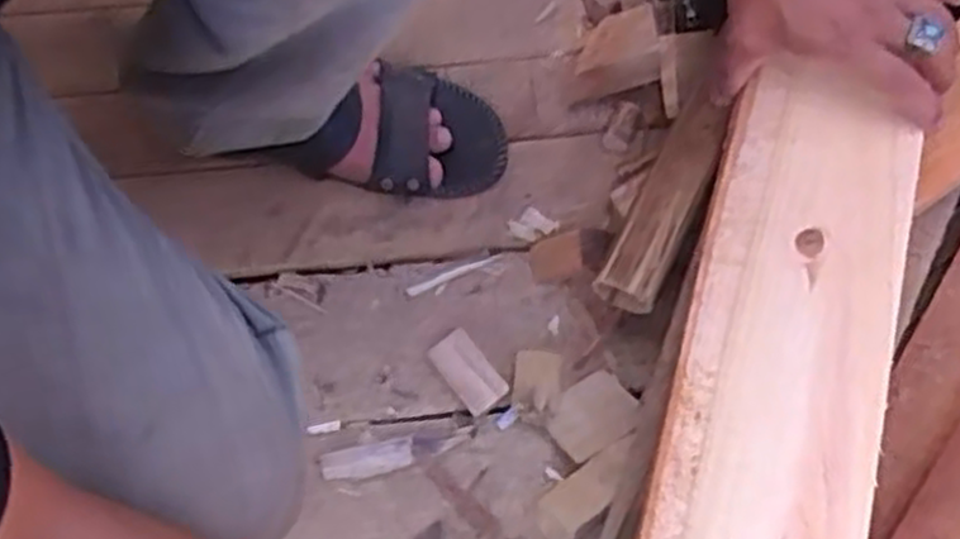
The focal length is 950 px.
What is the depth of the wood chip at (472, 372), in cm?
68.5
